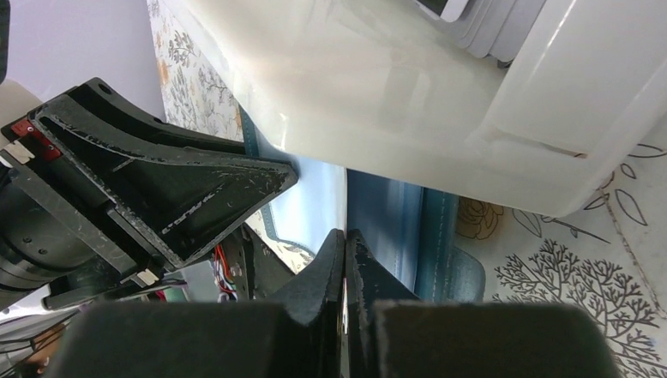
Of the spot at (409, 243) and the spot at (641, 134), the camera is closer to the spot at (641, 134).
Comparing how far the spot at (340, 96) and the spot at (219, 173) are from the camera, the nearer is the spot at (340, 96).
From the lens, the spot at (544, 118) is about 66 millimetres away.
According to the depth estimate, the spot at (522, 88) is 65 millimetres from the camera.
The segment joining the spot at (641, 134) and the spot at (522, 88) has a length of 23 millimetres.
